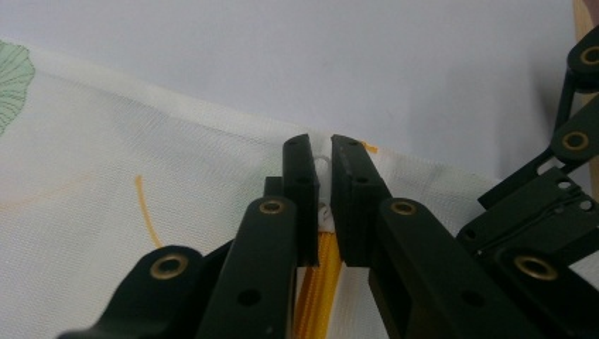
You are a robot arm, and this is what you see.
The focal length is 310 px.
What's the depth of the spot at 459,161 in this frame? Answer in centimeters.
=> 12.3 cm.
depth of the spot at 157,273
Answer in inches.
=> 2.0 in.
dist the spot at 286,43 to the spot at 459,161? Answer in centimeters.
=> 9.2 cm.
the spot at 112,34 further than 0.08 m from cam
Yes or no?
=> Yes.
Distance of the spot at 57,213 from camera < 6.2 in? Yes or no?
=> Yes.
